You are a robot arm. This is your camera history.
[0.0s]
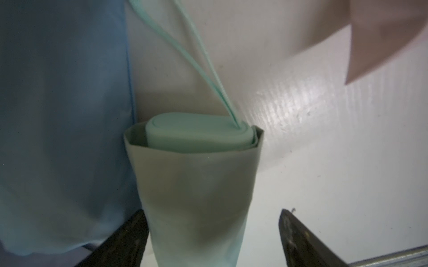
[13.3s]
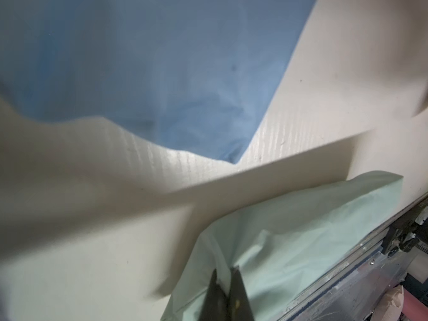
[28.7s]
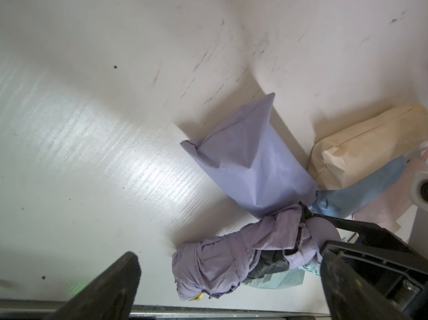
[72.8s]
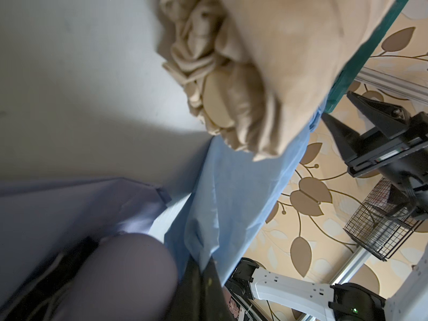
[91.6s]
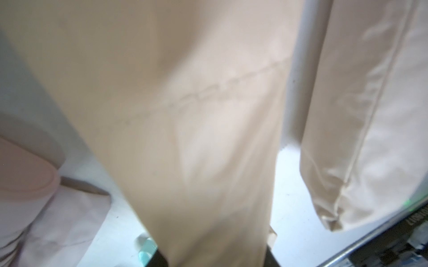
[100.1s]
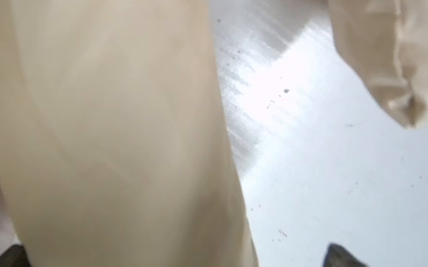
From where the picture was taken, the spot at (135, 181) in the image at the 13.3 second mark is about 9.6 centimeters away.
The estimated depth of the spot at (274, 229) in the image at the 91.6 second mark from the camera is 14.5 centimeters.
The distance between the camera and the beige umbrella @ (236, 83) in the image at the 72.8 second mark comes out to 4.6 centimeters.
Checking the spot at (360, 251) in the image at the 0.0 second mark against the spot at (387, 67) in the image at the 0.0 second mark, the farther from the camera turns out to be the spot at (360, 251) in the image at the 0.0 second mark.
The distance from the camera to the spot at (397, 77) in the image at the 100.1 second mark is 8.3 centimeters.
